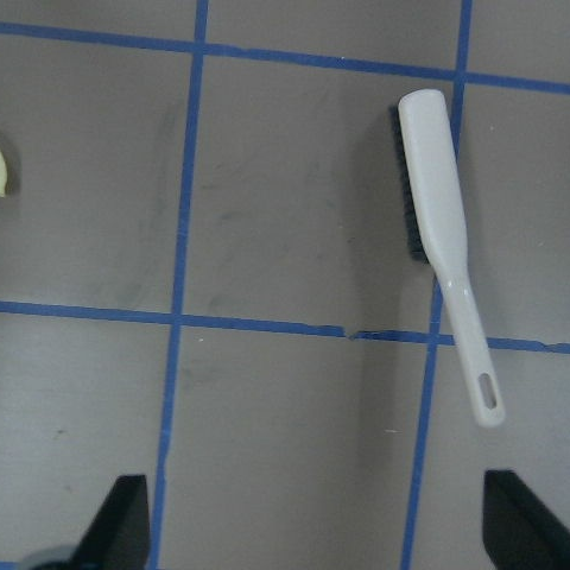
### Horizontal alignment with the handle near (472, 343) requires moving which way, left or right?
Right.

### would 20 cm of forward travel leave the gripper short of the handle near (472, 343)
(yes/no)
Yes.

